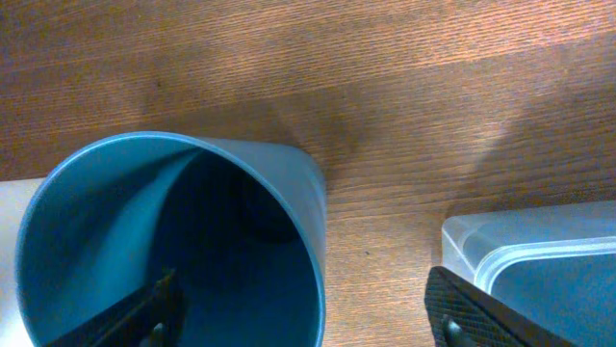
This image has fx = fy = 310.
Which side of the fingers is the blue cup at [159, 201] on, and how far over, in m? left: 0.070 m
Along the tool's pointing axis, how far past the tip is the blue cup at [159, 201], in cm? 5.6 cm
